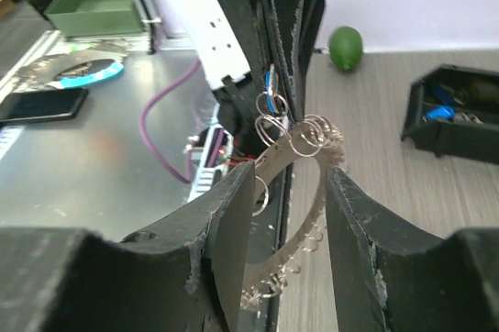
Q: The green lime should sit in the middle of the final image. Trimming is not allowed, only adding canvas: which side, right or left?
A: Right
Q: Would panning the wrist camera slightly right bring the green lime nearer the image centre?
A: Yes
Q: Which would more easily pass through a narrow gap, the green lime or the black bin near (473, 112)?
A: The green lime
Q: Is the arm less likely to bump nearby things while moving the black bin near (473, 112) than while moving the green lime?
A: No
